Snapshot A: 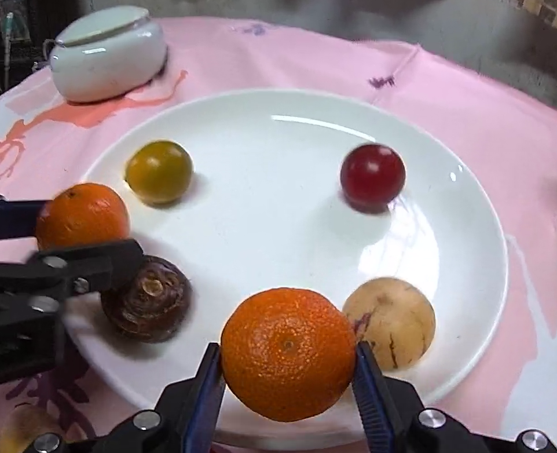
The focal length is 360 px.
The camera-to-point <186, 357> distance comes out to 15.4 centimeters.
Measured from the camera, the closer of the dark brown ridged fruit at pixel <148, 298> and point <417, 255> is the dark brown ridged fruit at pixel <148, 298>.
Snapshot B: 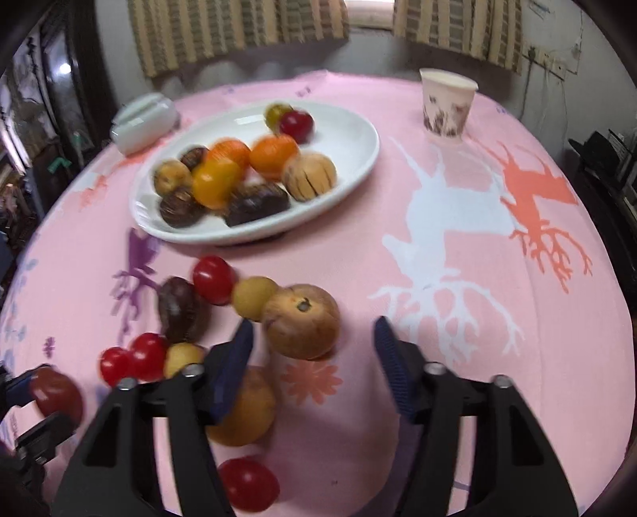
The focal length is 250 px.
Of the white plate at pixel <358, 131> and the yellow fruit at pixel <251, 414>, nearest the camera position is the yellow fruit.
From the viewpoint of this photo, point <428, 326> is 13.0 centimeters away.
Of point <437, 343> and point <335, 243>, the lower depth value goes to point <437, 343>.
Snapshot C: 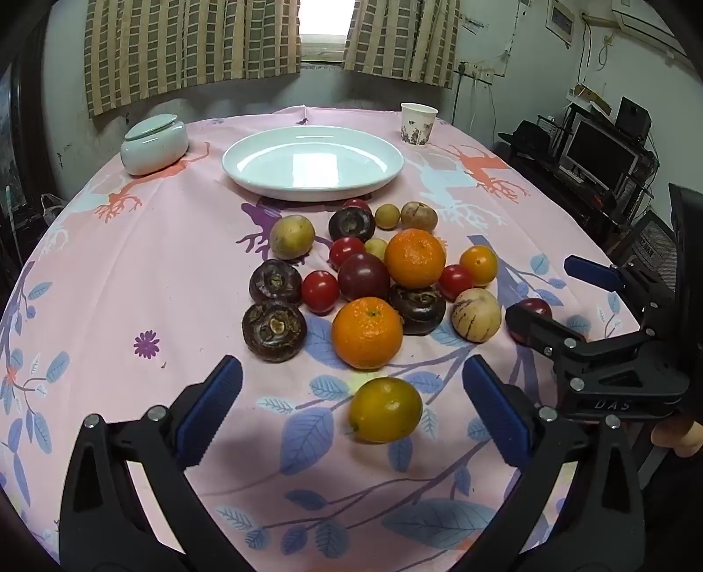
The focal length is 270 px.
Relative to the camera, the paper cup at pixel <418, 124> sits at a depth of 42.9 centimeters.
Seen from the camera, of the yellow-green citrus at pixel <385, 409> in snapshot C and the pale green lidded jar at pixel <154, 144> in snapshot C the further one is the pale green lidded jar.
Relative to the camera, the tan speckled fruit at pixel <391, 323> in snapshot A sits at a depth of 13.4 centimeters.
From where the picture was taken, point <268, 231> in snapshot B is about 15.3 centimeters away.
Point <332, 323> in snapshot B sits 11.6 centimeters from the camera.
